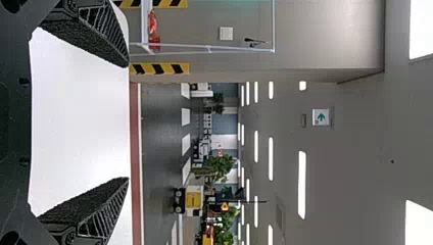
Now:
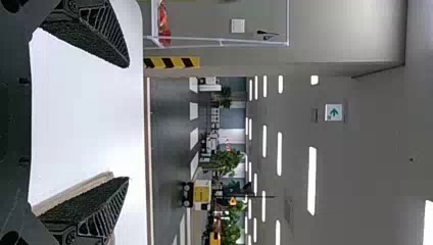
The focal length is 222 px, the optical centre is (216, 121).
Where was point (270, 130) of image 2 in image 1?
[261, 135]
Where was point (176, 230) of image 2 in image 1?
[167, 237]
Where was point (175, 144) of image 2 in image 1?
[166, 150]
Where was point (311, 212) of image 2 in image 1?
[302, 216]
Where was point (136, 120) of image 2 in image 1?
[121, 123]
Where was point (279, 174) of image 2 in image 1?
[270, 178]
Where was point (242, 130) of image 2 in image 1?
[234, 135]
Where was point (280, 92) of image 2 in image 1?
[270, 98]
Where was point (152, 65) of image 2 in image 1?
[143, 71]
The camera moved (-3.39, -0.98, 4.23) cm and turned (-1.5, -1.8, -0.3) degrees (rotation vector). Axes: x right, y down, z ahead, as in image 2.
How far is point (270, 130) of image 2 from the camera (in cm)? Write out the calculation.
Match in image 1: (261, 135)
Lens distortion: small
Without the rotation = (261, 135) rotated by (1.5, 1.8, 0.3) degrees = (268, 130)
Shift in x = 268 - 270 = -2 px, too small to triangulate
Depth: about 788.0 cm
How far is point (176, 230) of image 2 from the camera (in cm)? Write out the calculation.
Match in image 1: (167, 237)
Lens distortion: small
Without the rotation = (167, 237) rotated by (1.5, 1.8, 0.3) degrees = (174, 229)
Shift in x = 174 - 176 = -2 px, too small to triangulate
Depth: about 478.2 cm
